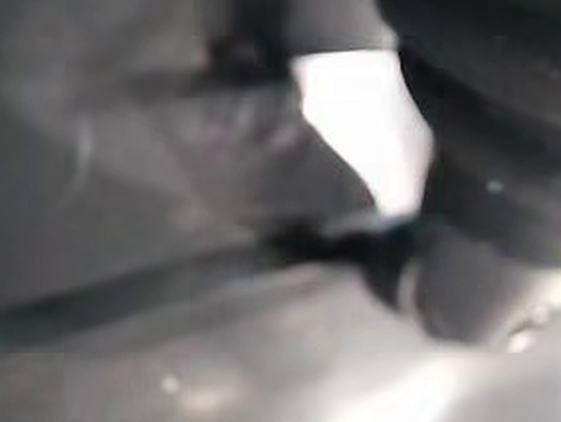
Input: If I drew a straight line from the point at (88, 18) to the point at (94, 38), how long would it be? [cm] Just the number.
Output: 0.3
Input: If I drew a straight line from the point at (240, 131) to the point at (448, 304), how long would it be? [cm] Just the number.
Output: 3.9
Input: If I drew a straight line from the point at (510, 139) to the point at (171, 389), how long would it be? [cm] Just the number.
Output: 6.3
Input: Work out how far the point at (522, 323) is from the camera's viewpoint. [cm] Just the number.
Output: 8.7
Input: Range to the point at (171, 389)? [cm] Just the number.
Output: 9.6
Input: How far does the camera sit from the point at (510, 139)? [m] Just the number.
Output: 0.067
